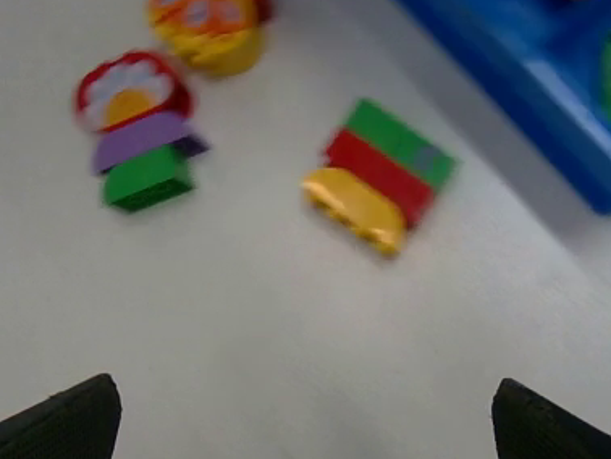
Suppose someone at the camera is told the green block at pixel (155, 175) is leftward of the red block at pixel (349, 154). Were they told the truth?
Yes.

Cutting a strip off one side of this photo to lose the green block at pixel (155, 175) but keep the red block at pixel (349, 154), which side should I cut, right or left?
Left.

